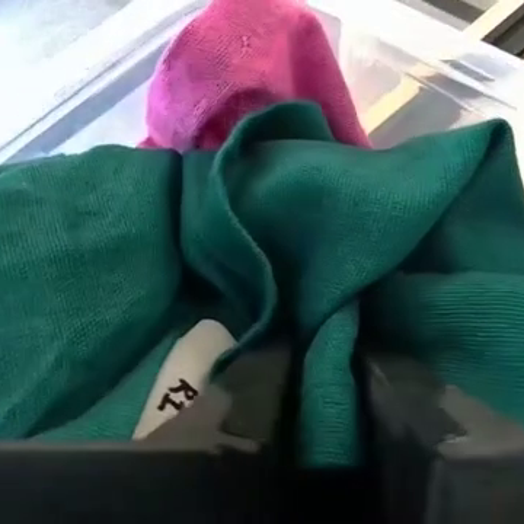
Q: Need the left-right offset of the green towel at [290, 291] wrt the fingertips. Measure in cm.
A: Maybe 0.8cm to the left.
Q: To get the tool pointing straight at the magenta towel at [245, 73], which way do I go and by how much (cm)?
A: The offset is 1.8cm to the left and 6.0cm up.
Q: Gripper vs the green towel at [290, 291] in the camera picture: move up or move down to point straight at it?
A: Looks like up.
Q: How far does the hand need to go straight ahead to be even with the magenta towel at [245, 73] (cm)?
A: About 2.0cm.
